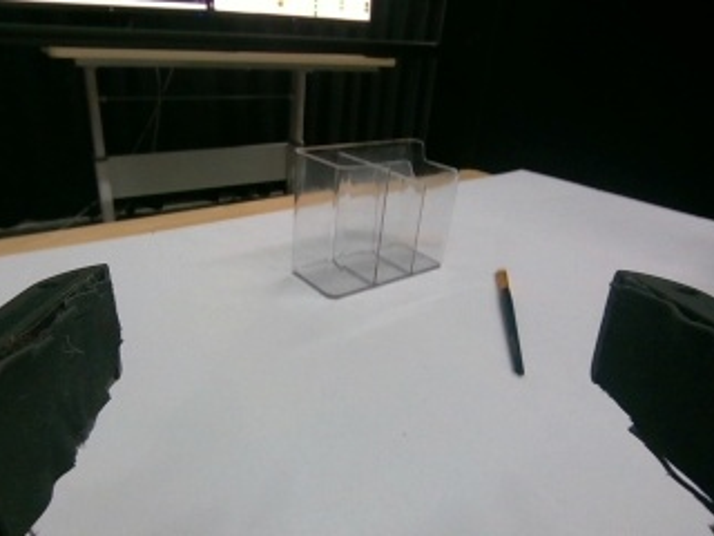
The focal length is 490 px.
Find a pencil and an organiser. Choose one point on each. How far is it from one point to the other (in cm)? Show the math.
Pencil: pixel (503, 278), depth: about 41.2 cm
Organiser: pixel (373, 195), depth: about 35.0 cm
Difference across the image: about 13.3 cm
Depth difference = 41.2 - 35.0 = 6.2 cm
Straight-line distance = sqrt(difference across the image^2 + depth difference^2) = sqrt(13.3^2 + 6.2^2) = 14.7 cm
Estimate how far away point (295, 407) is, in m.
0.260
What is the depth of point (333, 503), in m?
0.207
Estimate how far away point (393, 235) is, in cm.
38.0
